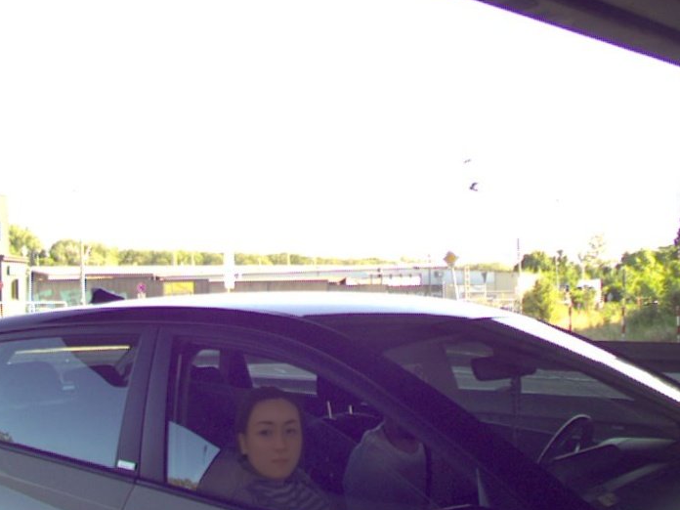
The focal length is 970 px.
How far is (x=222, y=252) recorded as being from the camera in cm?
2306

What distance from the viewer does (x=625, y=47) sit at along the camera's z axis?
15.2 m

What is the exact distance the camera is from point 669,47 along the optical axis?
15219 millimetres

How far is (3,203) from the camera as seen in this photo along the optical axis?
182 feet

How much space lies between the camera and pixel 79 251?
76.1 metres

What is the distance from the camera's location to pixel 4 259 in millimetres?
52410

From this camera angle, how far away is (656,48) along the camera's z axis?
605 inches
